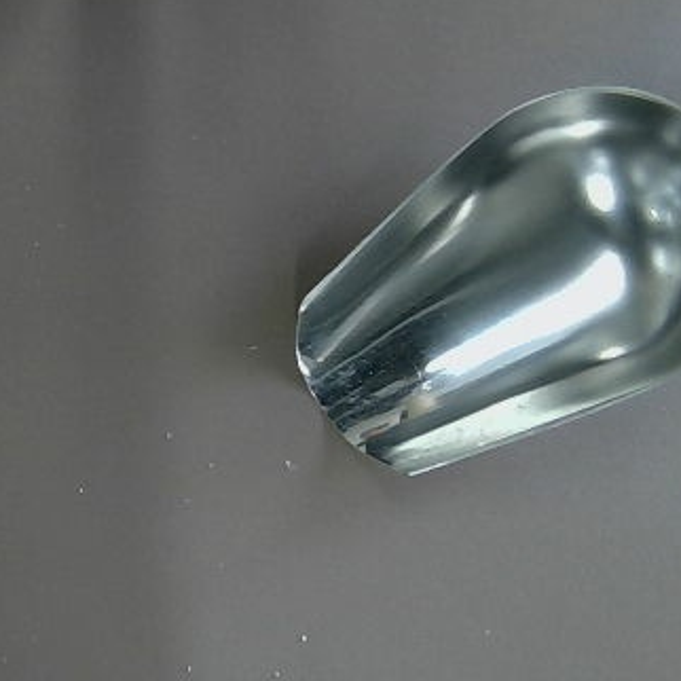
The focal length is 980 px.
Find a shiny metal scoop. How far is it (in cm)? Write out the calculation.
Location: (534, 271)
Edges: (562, 91), (669, 374)
Span in the image = sqrt((669 - 562)**2 + (374 - 91)**2) = 303 px
Physical span ~ 9.6 cm
Depth = focal length * physical span / span in the image = 980 * 9.6 / 303 = 31.0 cm
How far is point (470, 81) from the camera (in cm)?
34.2
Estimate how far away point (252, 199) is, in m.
0.346
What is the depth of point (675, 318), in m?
0.311
